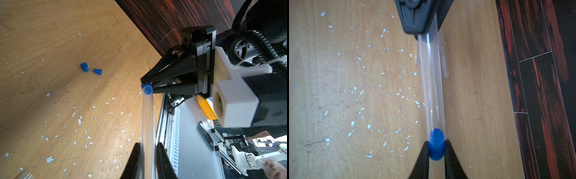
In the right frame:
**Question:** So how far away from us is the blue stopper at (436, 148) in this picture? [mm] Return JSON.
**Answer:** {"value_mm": 83}

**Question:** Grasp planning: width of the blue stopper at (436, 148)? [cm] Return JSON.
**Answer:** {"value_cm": 1.5}

